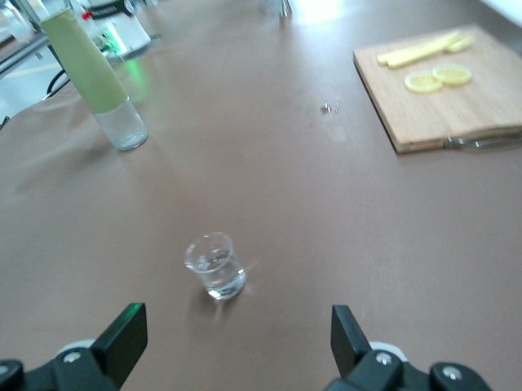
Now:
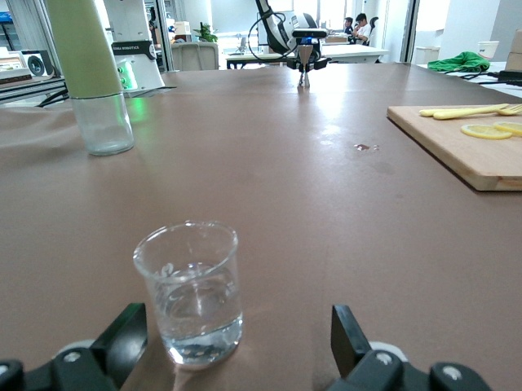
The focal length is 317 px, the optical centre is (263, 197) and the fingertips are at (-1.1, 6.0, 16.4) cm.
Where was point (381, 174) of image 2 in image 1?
[337, 141]
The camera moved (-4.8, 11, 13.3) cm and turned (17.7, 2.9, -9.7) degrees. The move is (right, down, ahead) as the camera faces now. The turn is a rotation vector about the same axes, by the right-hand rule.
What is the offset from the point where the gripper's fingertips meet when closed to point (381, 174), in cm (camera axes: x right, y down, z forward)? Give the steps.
Same point in image 1: (337, 141)
Lens distortion: small
Without the rotation = (337, 141) rotated by (-17.7, -2.9, 9.7) degrees = (320, 251)
Parallax in y = 251 - 174 = 77 px
Pixels from centre = 251 - 197 = 54 px
Depth = (focal length * move down - pixels from centre * move ahead) / parallax = (317 * 11 - 54 * 13.3) / 77 = (3487 - 718.2) / 77 = 2768.8 / 77 = 36.0 cm
Right of the camera = (x - centre x) * depth / focal length = (381 - 263) * 36.0 / 317 = 13.4 cm
Down from the camera = (y - centre y) * depth / focal length = (174 - 197) * 36.0 / 317 = -2.6 cm
From the fingertips = (right, down, depth) - fingertips = (13.4, -2.6, 36.0) - (-1.1, 6.0, 16.4) = (14.5, -8.6, 19.6) cm
Between the fingers? no
